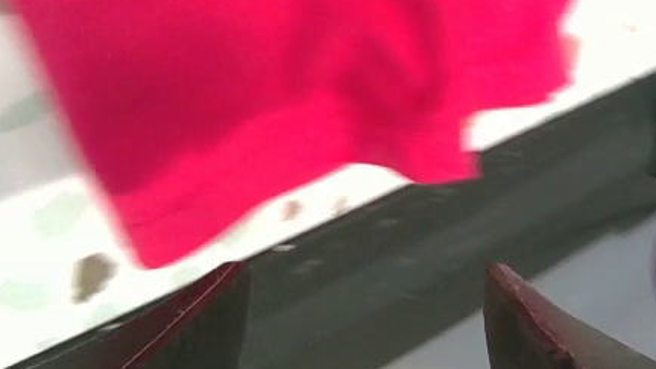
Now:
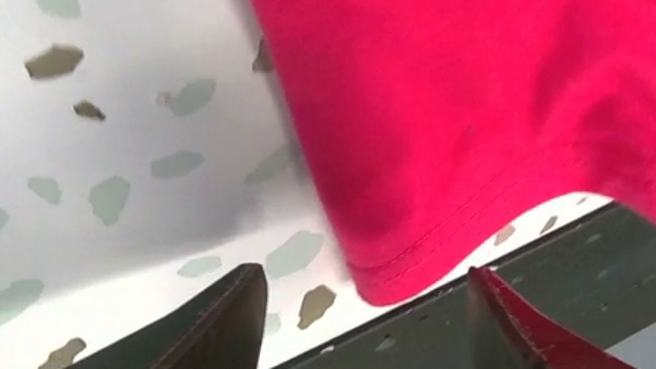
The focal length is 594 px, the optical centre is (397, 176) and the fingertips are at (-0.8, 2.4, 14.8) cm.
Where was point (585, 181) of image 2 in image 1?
[343, 143]
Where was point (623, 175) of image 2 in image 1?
[376, 137]
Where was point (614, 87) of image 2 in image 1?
[355, 52]
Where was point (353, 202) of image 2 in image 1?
[118, 158]
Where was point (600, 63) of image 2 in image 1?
[340, 30]
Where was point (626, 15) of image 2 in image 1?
out of view
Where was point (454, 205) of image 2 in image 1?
[221, 166]
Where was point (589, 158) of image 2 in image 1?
[344, 120]
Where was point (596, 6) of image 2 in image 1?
out of view
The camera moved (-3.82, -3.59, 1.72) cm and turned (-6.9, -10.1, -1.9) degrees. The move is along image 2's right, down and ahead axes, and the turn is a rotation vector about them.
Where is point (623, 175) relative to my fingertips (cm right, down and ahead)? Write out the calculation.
Same point in image 1: (376, 137)
Lens distortion: small
Without the rotation = (376, 137) rotated by (6.9, 10.1, 1.9) degrees = (484, 64)
Parallax in x = 484 − 623 = -139 px
Pixels from centre = 484 − 397 = 87 px
Depth = (focal length × move right − pixels from centre × move ahead) ÷ parallax = (594 × (-3.82) − 87 × 1.72) ÷ (-139) = (-2269.08 − 149.64) ÷ (-139) = -2418.72 ÷ (-139) = 17.4 cm
Right of the camera = (x − centre x) × depth ÷ focal length = (623 − 397) × 17.4 ÷ 594 = 6.6 cm
Down from the camera = (y − centre y) × depth ÷ focal length = (175 − 176) × 17.4 ÷ 594 = 0.0 cm
From the fingertips = (right, down, depth) − fingertips = (6.6, 0.0, 17.4) − (-0.8, 2.4, 14.8) = (7.4, -2.4, 2.6) cm
Between the fingers? no
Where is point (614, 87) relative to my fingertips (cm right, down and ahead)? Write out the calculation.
Same point in image 1: (355, 52)
Lens distortion: small
Without the rotation = (355, 52) rotated by (6.9, 10.1, 1.9) degrees = (466, -25)
Parallax in x = 466 − 614 = -148 px
Pixels from centre = 466 − 397 = 69 px
Depth = (focal length × move right − pixels from centre × move ahead) ÷ parallax = (594 × (-3.82) − 69 × 1.72) ÷ (-148) = (-2269.08 − 118.68) ÷ (-148) = -2387.76 ÷ (-148) = 16.1 cm
Right of the camera = (x − centre x) × depth ÷ focal length = (614 − 397) × 16.1 ÷ 594 = 5.9 cm
Down from the camera = (y − centre y) × depth ÷ focal length = (87 − 176) × 16.1 ÷ 594 = -2.4 cm
From the fingertips = (right, down, depth) − fingertips = (5.9, -2.4, 16.1) − (-0.8, 2.4, 14.8) = (6.7, -4.8, 1.3) cm
Between the fingers? no
